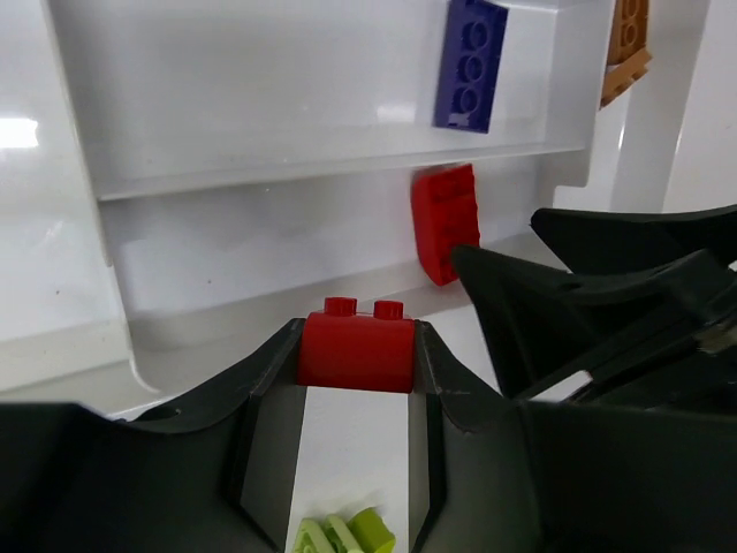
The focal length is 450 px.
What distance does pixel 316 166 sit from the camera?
220mm

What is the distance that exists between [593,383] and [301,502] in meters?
0.205

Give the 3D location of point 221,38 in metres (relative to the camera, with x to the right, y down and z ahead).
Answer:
(-0.060, -0.098, 0.182)

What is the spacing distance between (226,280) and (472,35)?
17.7cm

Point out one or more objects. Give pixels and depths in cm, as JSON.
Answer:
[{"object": "small red brick", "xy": [355, 357], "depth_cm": 12.7}]

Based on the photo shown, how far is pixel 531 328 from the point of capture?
0.628 feet

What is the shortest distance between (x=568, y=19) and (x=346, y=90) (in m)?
0.153

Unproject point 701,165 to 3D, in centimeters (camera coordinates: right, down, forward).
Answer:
(31.4, -10.9, 42.1)

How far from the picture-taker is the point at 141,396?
21.3 cm

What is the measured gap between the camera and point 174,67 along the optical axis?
0.580 feet

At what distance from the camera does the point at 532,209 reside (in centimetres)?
31.1

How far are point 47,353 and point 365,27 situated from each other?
0.659ft

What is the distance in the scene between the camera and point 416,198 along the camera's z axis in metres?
0.245

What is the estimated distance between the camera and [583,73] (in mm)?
264

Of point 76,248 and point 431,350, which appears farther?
point 76,248

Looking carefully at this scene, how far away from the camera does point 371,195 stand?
24.1 centimetres

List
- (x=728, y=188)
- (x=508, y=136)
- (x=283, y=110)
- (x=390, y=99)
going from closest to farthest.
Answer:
(x=283, y=110) → (x=390, y=99) → (x=508, y=136) → (x=728, y=188)

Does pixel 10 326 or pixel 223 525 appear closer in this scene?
pixel 223 525
